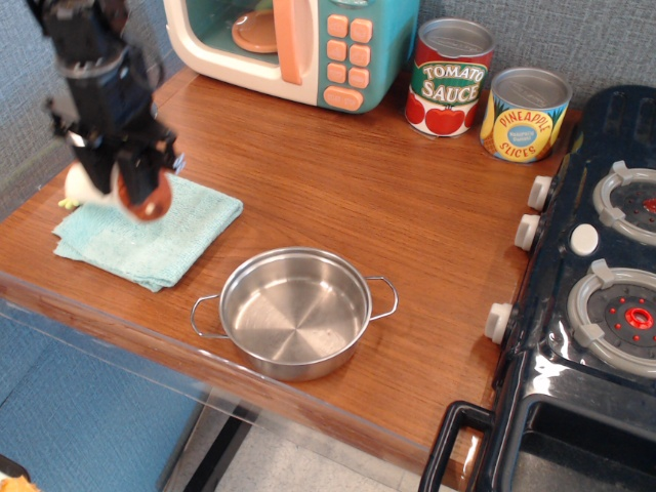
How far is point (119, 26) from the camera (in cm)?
37.6
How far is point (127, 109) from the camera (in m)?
0.410
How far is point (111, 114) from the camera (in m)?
0.396
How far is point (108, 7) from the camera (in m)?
0.356
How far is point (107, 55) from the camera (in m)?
0.376
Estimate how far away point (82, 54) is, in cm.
37.0
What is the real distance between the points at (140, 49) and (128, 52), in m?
0.012
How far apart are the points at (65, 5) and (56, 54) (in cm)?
3.9
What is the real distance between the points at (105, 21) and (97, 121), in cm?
6.5
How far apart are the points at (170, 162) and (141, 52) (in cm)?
7.3
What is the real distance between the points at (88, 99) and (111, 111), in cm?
1.5
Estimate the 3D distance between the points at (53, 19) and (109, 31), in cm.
3.1
